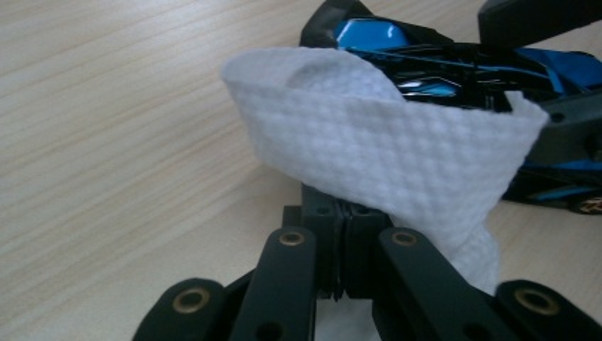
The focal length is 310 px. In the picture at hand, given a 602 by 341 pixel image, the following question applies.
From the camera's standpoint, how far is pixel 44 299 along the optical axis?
0.310 feet

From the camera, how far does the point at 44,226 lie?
0.104 meters

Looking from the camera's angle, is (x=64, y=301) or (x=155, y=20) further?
(x=155, y=20)

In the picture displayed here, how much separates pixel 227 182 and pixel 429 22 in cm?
14.6

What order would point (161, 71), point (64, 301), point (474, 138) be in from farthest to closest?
point (161, 71) > point (64, 301) > point (474, 138)

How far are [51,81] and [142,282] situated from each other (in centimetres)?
9.8

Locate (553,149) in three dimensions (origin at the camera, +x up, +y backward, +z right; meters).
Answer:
(0.006, -0.088, 0.073)

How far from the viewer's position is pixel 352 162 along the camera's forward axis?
2.82 inches

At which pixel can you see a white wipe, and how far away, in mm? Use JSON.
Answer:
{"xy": [384, 149], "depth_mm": 70}

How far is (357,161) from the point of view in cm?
7.1

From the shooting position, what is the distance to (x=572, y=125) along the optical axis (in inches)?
3.23

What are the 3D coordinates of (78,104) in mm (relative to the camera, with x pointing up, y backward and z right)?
(28, -128, -93)

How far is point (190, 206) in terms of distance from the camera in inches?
4.42

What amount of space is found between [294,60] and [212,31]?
0.322 ft

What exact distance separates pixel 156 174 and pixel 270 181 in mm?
43

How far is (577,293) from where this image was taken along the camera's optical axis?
111 mm

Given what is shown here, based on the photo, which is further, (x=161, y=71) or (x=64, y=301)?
(x=161, y=71)

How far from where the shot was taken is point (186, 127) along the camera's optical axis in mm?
127
